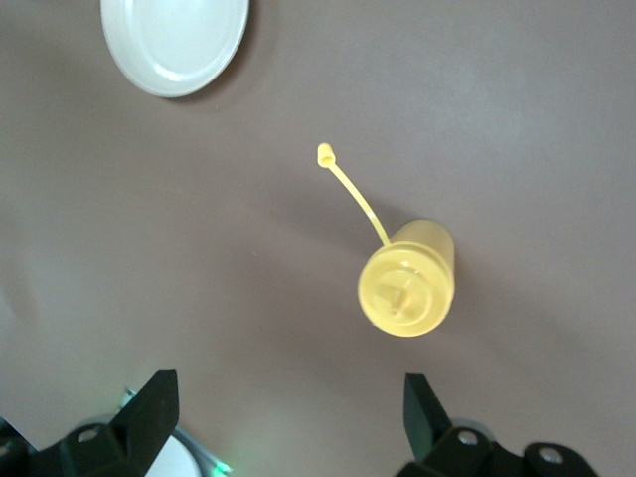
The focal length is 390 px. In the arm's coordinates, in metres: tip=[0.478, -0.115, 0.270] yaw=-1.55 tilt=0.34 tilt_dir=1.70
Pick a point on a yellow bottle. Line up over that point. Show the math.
Yellow bottle: pixel (406, 289)
Going straight down, the gripper lands at: (390, 257)
Error right in the picture ≈ 0.036 m
Error up in the picture ≈ 0.013 m (measured parallel to the ground, though from here the point appears below the landing spot)
Picture right, in the arm's axes = (cos(yaw), sin(yaw)) = (cos(-1.55), sin(-1.55)) = (0.021, -1.000)
Picture up, in the arm's axes = (-sin(yaw), cos(yaw)) = (1.000, 0.021)
Move = error right * picture right + error up * picture up = 0.036 * (0.021, -1.000) + 0.013 * (1.000, 0.021) = (0.014, -0.036) m
New position = tip + move = (0.478, -0.115) + (0.014, -0.036) = (0.492, -0.151) m
Distance to move = sqrt(0.014^2 + (-0.036)^2) = 0.039 m
Lined up already (within 0.02 m)? 0.039 >= 0.02, so no
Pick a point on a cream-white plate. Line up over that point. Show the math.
Cream-white plate: pixel (175, 40)
Going straight down, the gripper lands at: (390, 257)
Error right in the picture ≈ -0.257 m
Error up in the picture ≈ 0.254 m
Picture right, in the arm's axes = (cos(yaw), sin(yaw)) = (cos(-1.55), sin(-1.55)) = (0.021, -1.000)
Picture up, in the arm's axes = (-sin(yaw), cos(yaw)) = (1.000, 0.021)
Move = error right * picture right + error up * picture up = -0.257 * (0.021, -1.000) + 0.254 * (1.000, 0.021) = (0.249, 0.262) m
New position = tip + move = (0.478, -0.115) + (0.249, 0.262) = (0.727, 0.147) m
Distance to move = sqrt(0.249^2 + 0.262^2) = 0.361 m
Lined up already (within 0.02 m)? 0.361 >= 0.02, so no
